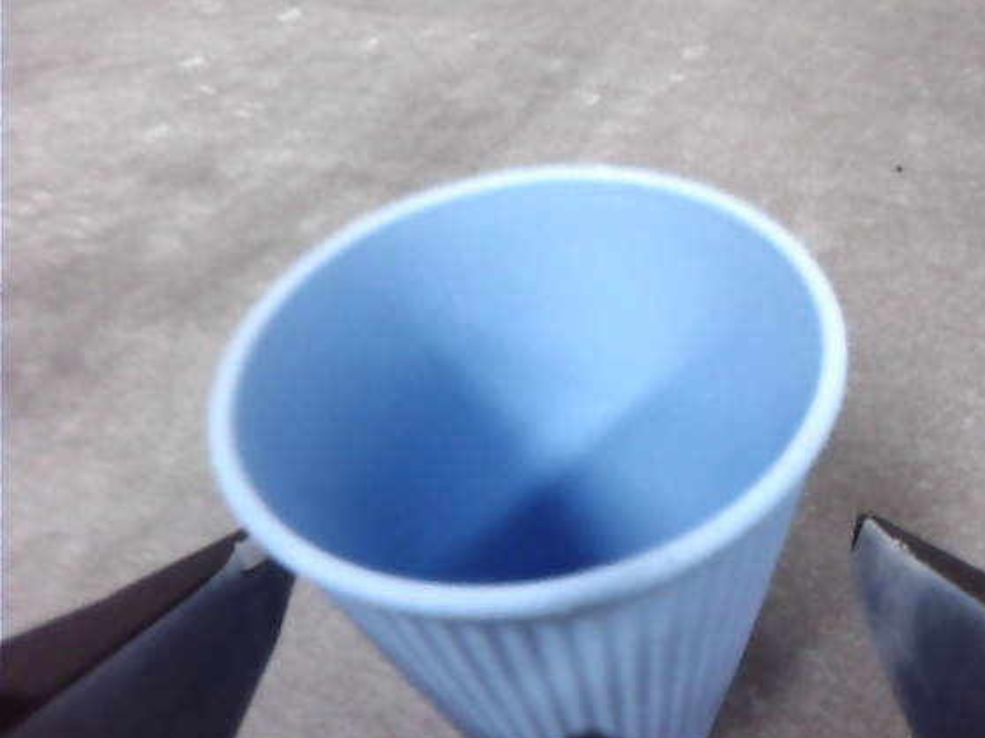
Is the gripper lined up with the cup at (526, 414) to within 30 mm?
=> Yes
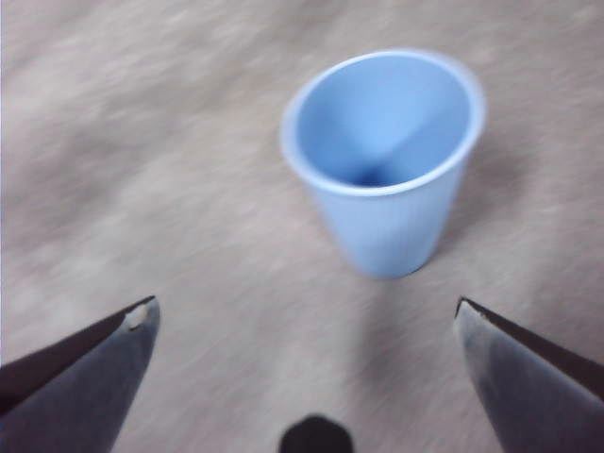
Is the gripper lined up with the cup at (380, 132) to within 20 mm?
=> No
